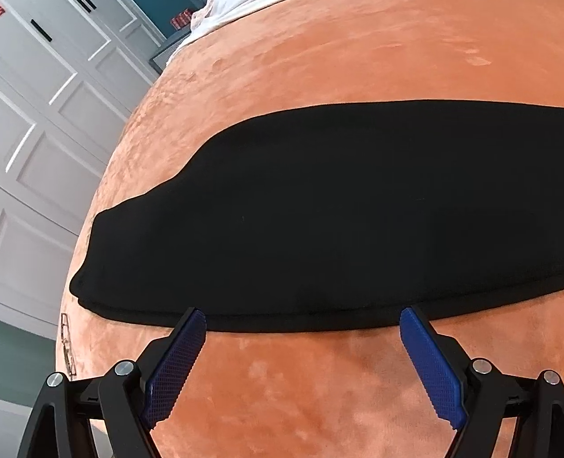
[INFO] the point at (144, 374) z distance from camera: 69 mm.
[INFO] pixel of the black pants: (368, 223)
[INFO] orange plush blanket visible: YES.
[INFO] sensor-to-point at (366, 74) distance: 302 mm.
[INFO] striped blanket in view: NO.
